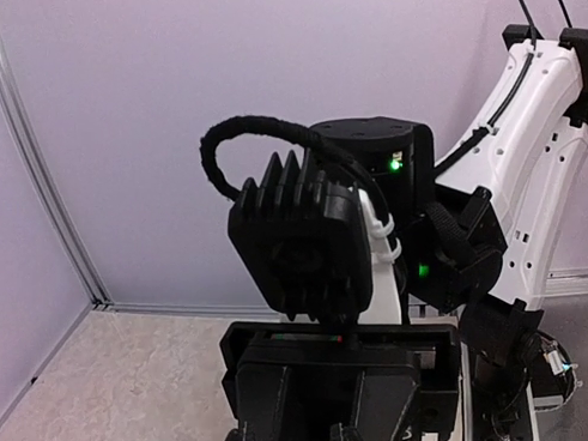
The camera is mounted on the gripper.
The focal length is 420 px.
Of the two, the surface at (345, 382) and the surface at (59, 252), which is closest to the camera?
(A) the surface at (345, 382)
(B) the surface at (59, 252)
A
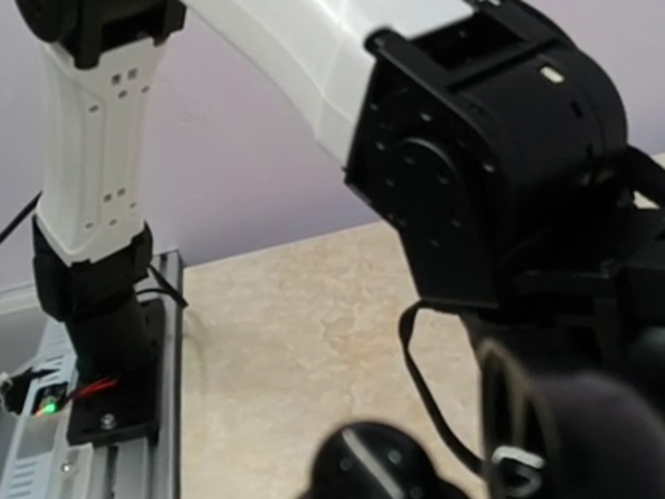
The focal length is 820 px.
Of the two, the surface at (161, 223) and the surface at (365, 332), which is closest to the camera?
(A) the surface at (161, 223)
(B) the surface at (365, 332)
B
